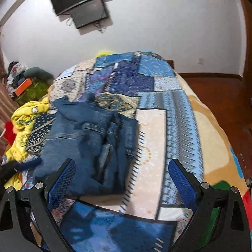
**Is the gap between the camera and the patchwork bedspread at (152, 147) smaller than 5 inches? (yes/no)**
No.

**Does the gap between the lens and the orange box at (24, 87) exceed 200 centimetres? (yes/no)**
No.

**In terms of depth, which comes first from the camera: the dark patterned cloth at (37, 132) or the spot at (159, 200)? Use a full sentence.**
In this photo, of the dark patterned cloth at (37, 132) and the spot at (159, 200), the one closer to the camera is the spot at (159, 200).

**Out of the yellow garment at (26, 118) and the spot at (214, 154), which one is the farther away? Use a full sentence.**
When the yellow garment at (26, 118) and the spot at (214, 154) are compared by camera distance, the farther is the yellow garment at (26, 118).

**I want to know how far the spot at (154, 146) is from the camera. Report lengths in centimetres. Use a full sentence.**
The z-distance from the camera to the spot at (154, 146) is 25.9 centimetres.

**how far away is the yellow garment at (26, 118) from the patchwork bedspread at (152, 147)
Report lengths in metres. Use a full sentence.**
A string stretched from the patchwork bedspread at (152, 147) to the yellow garment at (26, 118) would measure 0.647 metres.

